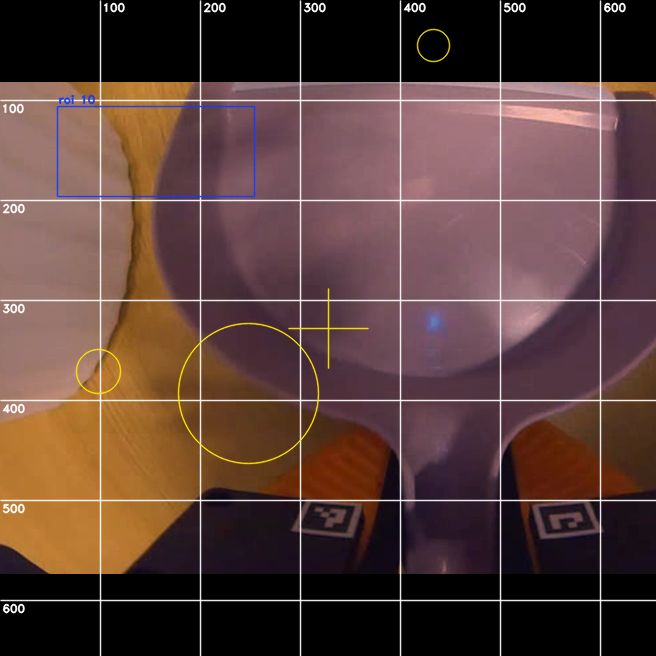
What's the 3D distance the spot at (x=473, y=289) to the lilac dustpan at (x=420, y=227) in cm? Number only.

3.4

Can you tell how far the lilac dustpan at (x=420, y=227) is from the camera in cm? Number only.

15.3

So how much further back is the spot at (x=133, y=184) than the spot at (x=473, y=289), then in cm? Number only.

3.3

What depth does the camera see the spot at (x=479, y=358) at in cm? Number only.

15.0

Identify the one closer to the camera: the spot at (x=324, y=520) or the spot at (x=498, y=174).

spot at (x=324, y=520)

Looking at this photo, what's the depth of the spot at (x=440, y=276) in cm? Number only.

15.2

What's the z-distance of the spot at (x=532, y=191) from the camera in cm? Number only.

14.3

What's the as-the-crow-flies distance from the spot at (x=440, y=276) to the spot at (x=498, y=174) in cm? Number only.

5.2

